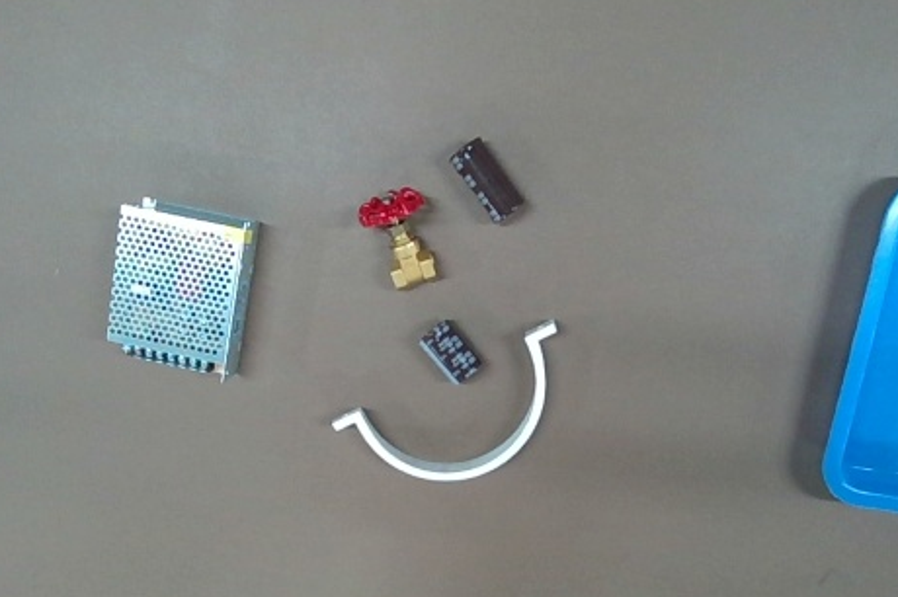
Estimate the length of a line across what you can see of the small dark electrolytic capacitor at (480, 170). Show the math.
True size ≈ 6.3 cm
Endpoints: (463, 146), (512, 214)
Size in pixels = √((512 - 463)² + (214 - 146)²) = 84 px
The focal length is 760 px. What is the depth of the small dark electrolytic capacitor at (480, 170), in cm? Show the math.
Depth = focal length · true size / size in pixels = 760 · 6.3 / 84 = 57.0 cm
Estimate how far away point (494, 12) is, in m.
0.574
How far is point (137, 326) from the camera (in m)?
0.605
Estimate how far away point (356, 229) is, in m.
0.613
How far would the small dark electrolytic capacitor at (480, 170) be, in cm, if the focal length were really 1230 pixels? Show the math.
Depth = focal length · true size / size in pixels = 1230 · 6.3 / 84 = 92.2 cm
